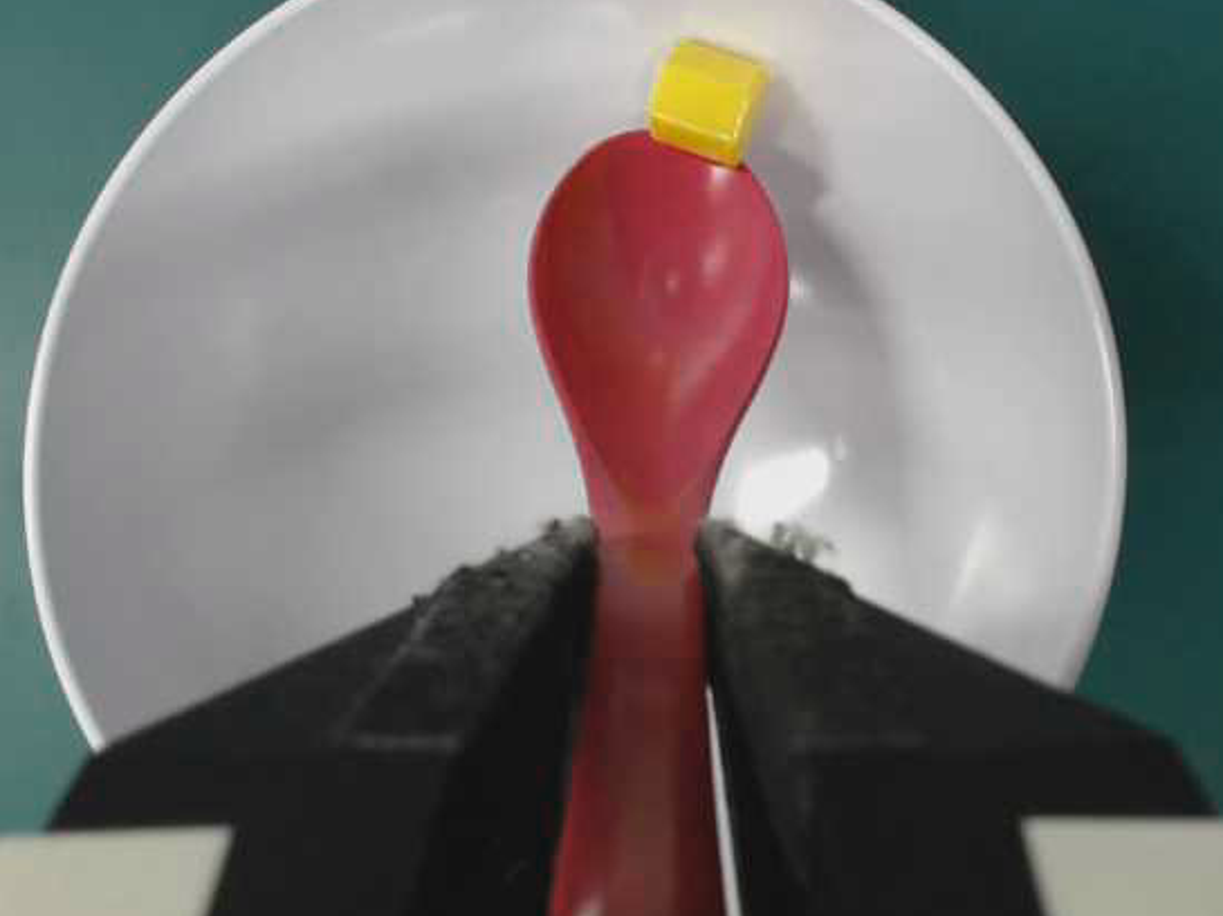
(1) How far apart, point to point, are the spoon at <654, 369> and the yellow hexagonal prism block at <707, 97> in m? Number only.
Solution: 0.041
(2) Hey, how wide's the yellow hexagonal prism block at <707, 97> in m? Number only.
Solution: 0.014
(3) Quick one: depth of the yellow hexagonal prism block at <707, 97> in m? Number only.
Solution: 0.198
